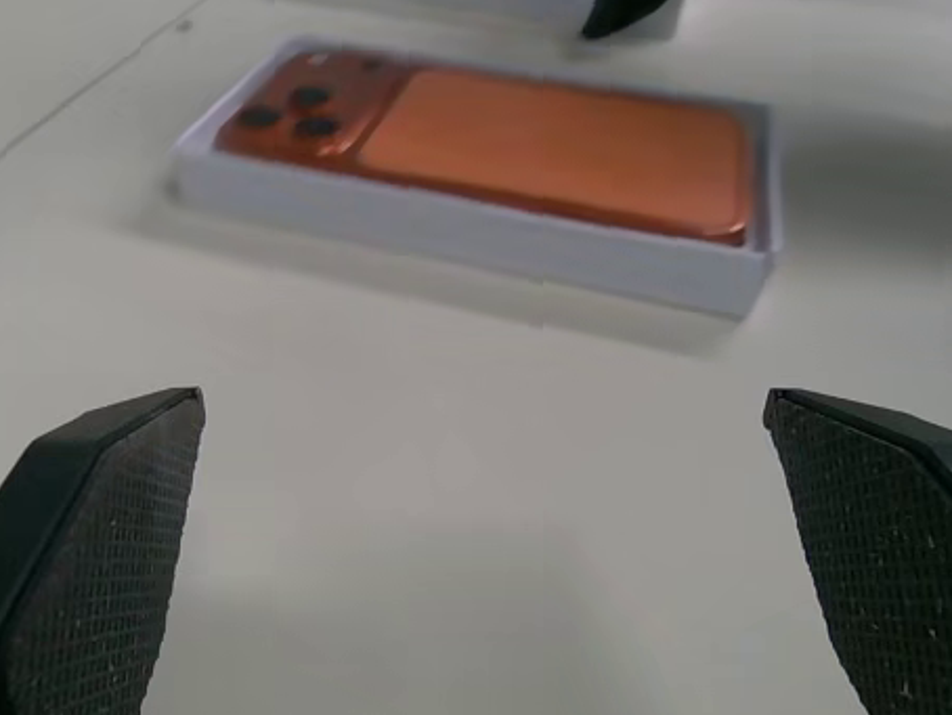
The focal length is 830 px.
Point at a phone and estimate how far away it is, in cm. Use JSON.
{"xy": [621, 160], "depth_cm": 24.4}
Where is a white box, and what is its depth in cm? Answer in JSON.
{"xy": [634, 265], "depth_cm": 22.3}
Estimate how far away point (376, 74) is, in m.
0.28
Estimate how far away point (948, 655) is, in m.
0.07
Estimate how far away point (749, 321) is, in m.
0.22
